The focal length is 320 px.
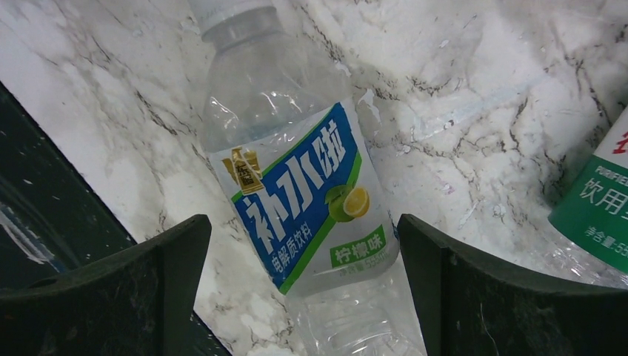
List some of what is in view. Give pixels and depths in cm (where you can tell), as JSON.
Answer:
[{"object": "marble counter", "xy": [481, 111], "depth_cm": 16.5}, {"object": "clear blue-label bottle", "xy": [296, 178]}]

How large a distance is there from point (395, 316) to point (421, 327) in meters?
0.107

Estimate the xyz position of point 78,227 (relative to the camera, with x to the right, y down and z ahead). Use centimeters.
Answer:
(-15.9, 3.1, 21.2)

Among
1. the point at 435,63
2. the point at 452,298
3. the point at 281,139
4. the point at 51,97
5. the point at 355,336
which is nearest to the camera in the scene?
the point at 452,298

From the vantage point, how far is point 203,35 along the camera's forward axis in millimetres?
146

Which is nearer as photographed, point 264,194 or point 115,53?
point 264,194

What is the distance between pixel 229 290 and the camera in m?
0.223

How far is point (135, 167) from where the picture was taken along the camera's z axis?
19.3 centimetres

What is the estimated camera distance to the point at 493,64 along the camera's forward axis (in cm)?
15.7

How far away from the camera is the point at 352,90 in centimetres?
16.7

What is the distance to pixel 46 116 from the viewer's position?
18.5cm

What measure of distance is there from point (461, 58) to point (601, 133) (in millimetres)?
85

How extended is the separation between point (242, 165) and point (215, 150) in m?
0.013

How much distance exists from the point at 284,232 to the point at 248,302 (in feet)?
0.410

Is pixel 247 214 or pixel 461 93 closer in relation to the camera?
pixel 247 214

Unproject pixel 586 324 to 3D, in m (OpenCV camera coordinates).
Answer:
(0.042, 0.023, 0.050)

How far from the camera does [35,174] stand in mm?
200

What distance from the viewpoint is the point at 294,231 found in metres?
0.125
